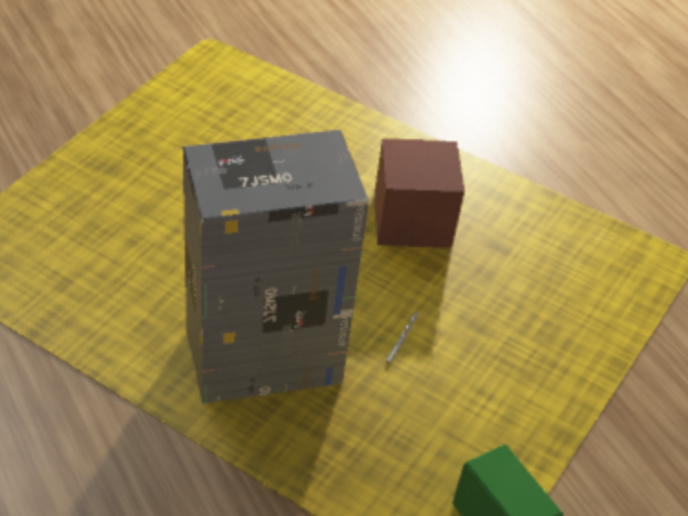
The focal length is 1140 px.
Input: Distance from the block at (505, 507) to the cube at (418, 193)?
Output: 24.7 cm
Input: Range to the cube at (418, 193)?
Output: 78.7 cm
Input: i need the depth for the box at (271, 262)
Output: 63.2 cm
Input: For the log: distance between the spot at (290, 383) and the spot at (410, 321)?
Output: 10.3 cm
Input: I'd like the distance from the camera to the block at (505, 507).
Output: 62.1 cm
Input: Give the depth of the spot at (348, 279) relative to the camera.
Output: 65.8 cm
